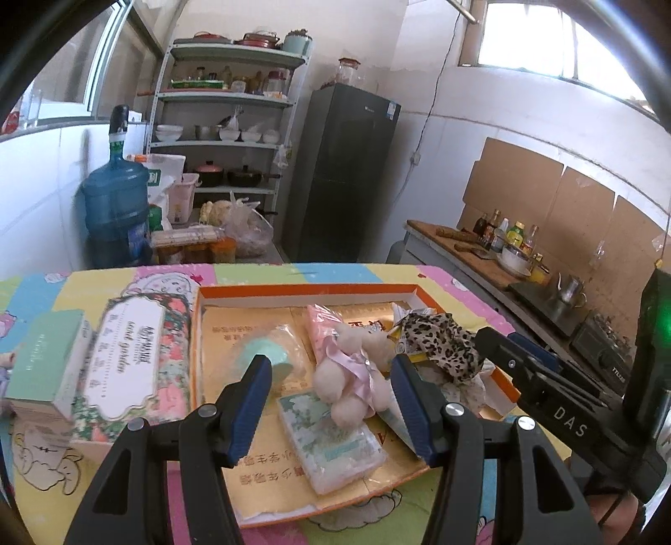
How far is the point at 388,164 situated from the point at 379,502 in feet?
7.424

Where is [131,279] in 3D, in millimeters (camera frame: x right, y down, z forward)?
(-275, -18, 273)

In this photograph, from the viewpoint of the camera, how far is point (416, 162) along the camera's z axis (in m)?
1.720

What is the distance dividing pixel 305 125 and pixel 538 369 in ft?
7.182

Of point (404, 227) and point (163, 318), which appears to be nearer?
point (163, 318)

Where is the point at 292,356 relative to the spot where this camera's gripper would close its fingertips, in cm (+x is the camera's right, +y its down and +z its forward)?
(-3.1, 1.4, 6.0)

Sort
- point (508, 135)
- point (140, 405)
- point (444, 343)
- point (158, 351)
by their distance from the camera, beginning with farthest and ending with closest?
point (508, 135) > point (444, 343) > point (158, 351) > point (140, 405)

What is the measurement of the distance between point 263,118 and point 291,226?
0.928 metres

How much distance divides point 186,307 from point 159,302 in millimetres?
26

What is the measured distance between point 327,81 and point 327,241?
4.668 feet

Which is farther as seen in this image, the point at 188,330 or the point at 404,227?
the point at 404,227

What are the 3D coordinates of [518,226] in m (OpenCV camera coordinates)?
(0.983, -0.353, 1.080)

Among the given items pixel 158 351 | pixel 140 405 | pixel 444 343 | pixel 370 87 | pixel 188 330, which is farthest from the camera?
pixel 370 87

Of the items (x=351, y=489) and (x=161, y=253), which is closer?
(x=351, y=489)

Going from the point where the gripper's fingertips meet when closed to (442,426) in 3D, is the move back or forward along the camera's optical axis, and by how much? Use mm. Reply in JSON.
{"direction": "back", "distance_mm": 62}

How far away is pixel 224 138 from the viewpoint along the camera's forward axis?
140.6 cm

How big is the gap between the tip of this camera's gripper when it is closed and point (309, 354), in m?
0.124

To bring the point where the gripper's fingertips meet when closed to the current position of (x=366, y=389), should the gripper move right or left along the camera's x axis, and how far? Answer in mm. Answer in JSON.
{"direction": "right", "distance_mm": 23}

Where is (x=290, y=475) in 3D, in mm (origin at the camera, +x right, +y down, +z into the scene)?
(-29, 126, 144)

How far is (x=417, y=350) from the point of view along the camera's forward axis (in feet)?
0.752

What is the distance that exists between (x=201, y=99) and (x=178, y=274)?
1.812 m

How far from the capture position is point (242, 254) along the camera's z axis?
94.8 cm

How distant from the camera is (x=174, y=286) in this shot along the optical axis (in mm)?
285

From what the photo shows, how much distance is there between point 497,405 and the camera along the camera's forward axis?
227 millimetres

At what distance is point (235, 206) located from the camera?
40.30 inches

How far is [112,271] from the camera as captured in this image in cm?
27.3

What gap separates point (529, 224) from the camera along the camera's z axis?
3.416ft
